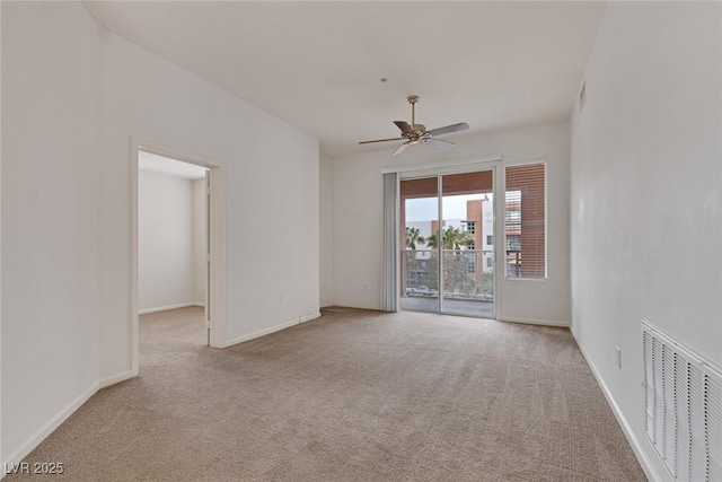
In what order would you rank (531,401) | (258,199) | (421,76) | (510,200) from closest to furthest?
(531,401), (421,76), (258,199), (510,200)

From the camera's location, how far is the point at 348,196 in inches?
271

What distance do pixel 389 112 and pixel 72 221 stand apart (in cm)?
362

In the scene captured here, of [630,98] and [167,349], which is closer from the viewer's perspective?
[630,98]

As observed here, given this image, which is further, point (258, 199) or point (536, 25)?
point (258, 199)

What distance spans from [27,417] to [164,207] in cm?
543

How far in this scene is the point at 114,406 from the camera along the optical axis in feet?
8.45

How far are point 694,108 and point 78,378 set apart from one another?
379cm

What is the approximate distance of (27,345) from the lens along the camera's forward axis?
2043mm

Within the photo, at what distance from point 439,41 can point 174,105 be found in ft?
8.47

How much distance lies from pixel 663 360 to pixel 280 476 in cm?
188

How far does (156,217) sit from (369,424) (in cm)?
609

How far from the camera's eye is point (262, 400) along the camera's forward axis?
270 cm

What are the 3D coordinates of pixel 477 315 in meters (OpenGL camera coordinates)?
(1.88, -1.20, -5.78)

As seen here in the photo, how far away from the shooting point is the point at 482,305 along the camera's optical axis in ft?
21.0

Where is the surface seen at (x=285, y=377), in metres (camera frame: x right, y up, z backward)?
(-0.66, -1.20, -3.15)

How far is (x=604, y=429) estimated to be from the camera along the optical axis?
224 centimetres

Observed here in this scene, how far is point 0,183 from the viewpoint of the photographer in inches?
73.4

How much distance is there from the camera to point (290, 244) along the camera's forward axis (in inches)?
206

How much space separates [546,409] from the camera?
253 cm

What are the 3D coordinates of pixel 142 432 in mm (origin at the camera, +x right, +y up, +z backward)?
(-1355, -1190, -2225)

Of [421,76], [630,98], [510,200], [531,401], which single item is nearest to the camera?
[630,98]
